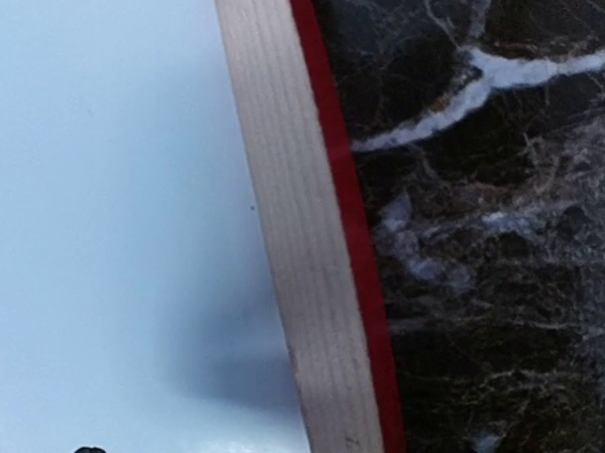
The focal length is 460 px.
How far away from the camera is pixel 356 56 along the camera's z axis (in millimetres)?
99

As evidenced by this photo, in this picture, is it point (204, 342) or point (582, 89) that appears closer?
point (582, 89)

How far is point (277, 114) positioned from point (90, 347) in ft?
0.306

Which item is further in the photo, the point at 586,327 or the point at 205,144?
the point at 205,144

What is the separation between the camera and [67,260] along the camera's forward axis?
132 mm

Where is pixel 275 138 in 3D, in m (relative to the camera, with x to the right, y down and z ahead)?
(-0.006, -0.020, 0.102)

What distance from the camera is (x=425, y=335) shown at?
0.320ft

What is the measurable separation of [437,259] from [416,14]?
0.179 feet

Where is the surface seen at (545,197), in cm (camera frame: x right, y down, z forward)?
(5.1, -0.6, 8.7)

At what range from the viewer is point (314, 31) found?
0.329 feet

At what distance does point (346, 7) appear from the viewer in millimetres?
99

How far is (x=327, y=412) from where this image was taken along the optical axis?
0.096 metres

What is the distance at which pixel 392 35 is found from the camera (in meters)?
0.096

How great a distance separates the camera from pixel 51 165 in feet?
0.433

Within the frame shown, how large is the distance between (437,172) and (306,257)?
0.111ft

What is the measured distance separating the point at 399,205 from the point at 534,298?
0.036 meters

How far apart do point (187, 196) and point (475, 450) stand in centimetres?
9.5

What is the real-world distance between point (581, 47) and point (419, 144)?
0.142 ft

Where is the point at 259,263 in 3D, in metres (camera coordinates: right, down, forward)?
(-0.010, 0.009, 0.109)

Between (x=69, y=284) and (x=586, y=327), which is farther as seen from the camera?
(x=69, y=284)

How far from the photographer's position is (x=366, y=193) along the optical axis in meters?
0.101
